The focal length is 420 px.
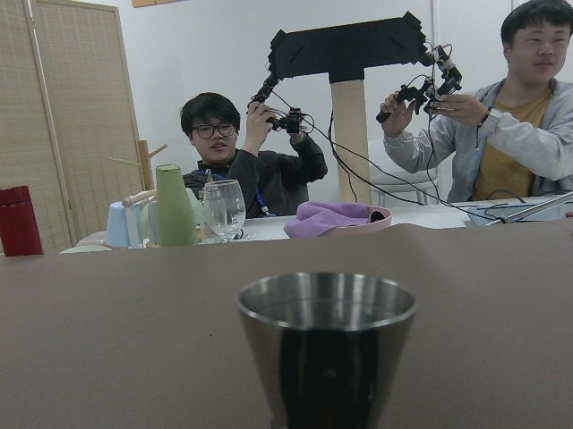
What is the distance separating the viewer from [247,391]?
0.289 metres

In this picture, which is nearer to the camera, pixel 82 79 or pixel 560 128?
pixel 560 128

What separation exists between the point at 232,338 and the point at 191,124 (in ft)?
3.782

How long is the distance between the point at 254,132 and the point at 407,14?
538 mm

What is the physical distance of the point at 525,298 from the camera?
1.248 feet

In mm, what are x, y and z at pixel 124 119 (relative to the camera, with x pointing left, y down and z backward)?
(800, -480, -2043)

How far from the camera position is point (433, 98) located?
1197mm

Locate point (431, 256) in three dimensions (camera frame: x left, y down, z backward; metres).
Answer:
(-0.179, 0.050, -0.517)

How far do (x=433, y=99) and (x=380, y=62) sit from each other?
0.633 ft

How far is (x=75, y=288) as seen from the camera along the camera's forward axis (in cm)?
54.3

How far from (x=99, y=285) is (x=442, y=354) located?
431 millimetres

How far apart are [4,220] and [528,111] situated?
142.4cm

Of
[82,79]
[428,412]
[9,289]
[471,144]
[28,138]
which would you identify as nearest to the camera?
[428,412]

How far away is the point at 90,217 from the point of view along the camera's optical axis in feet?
6.412

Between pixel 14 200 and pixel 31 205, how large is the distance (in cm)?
3.4

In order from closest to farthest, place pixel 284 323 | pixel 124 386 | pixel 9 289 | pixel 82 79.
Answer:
pixel 284 323
pixel 124 386
pixel 9 289
pixel 82 79

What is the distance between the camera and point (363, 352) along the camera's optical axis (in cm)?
19.4

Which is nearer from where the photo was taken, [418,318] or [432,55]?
[418,318]

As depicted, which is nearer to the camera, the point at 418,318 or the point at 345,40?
the point at 418,318

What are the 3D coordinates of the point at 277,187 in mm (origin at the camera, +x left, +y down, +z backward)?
(33, -108, -1516)

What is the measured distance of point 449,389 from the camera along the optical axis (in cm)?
26.9

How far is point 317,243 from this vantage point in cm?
63.3

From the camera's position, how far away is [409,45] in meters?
1.134
